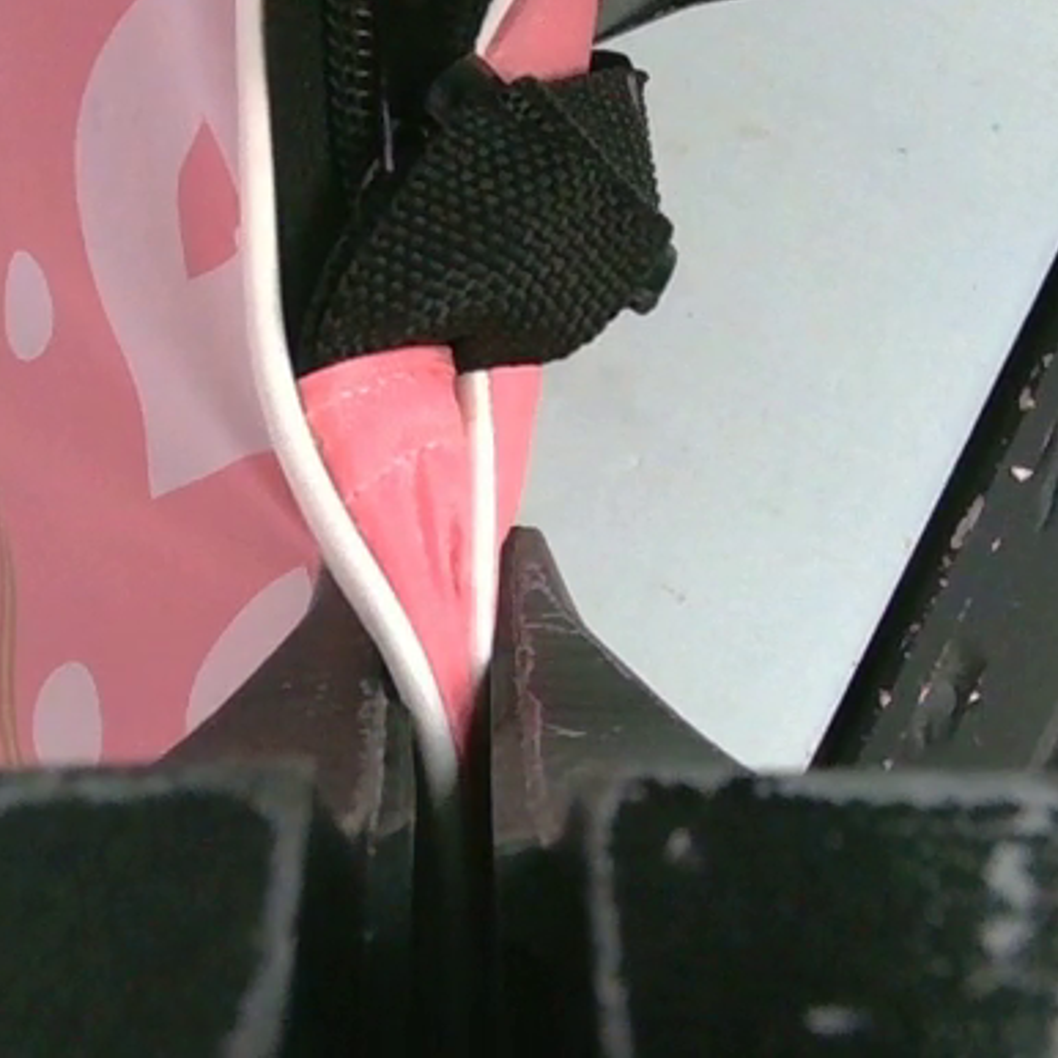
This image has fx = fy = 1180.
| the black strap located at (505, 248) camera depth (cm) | 9 |
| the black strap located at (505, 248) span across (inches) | 1 |
